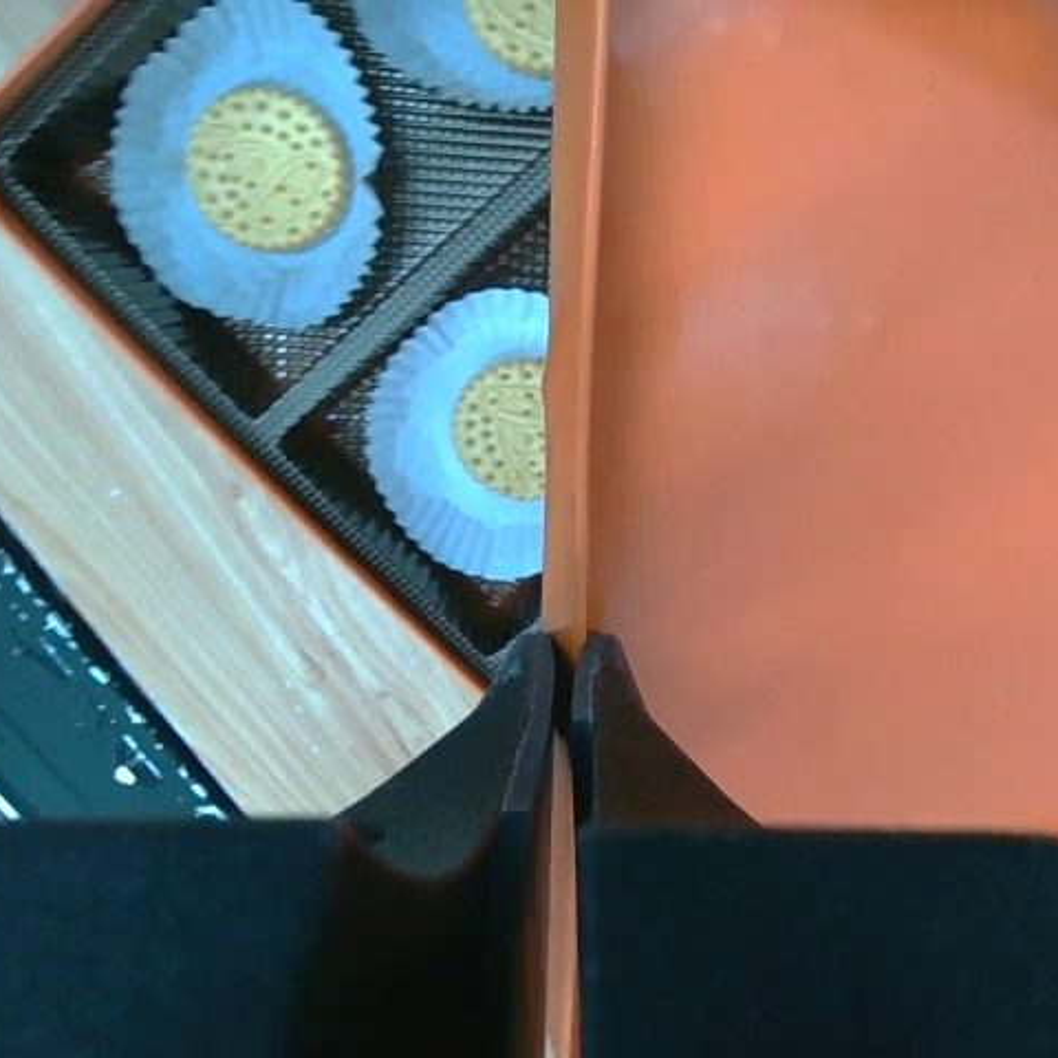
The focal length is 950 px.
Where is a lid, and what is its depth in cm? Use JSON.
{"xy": [1052, 463], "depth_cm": 17.6}
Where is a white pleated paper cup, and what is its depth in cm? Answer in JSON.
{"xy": [254, 42], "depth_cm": 27.6}
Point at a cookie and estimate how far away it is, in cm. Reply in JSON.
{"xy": [267, 155], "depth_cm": 28.6}
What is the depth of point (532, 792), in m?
0.084
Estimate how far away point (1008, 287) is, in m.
0.159
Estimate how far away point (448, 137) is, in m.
0.292
